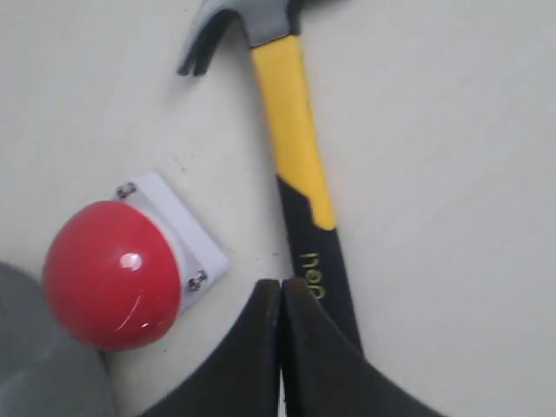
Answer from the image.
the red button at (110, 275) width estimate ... 74 millimetres
